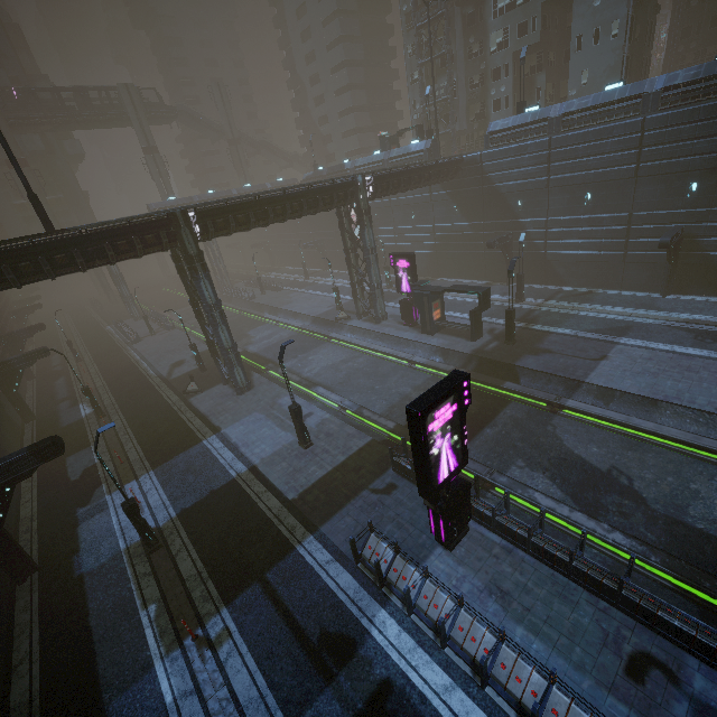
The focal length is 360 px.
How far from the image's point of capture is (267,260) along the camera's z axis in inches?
2835

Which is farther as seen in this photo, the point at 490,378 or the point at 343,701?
the point at 490,378

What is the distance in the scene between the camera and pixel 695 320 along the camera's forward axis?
22.5 meters

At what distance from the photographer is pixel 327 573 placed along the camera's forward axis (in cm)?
1223

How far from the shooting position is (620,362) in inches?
790

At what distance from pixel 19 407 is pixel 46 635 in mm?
21481

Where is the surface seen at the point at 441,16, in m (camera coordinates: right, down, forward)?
(9.49, -38.93, 40.78)

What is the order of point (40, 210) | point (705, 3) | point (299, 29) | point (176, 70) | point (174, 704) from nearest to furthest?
1. point (174, 704)
2. point (40, 210)
3. point (705, 3)
4. point (299, 29)
5. point (176, 70)

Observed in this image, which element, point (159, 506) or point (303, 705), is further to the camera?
point (159, 506)

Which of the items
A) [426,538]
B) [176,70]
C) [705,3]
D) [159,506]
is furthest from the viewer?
[176,70]

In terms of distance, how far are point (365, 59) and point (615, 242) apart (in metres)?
54.3

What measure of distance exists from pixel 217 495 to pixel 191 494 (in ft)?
4.88

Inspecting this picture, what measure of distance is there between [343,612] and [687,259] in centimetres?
3105

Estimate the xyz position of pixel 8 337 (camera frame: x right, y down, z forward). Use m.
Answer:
(-33.36, -1.97, 34.16)

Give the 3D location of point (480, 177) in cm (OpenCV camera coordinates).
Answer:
(1131, -1683, 3334)

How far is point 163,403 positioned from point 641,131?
3814cm

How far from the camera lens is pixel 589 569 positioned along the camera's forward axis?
400 inches

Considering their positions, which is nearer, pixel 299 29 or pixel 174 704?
pixel 174 704

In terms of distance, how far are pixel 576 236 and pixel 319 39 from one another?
55.0 m

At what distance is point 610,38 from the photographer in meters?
33.4

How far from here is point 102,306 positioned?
6241cm

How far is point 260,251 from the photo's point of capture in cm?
7212

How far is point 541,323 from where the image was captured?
86.3 feet
